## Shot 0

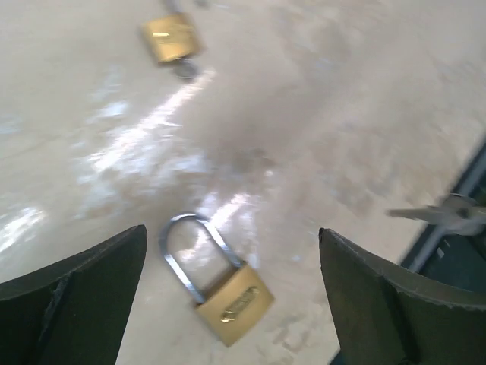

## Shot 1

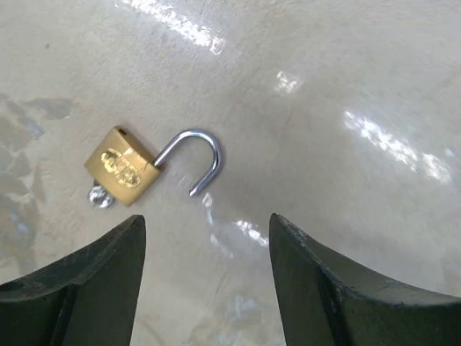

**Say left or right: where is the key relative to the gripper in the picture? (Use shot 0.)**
right

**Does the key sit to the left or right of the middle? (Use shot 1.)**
left

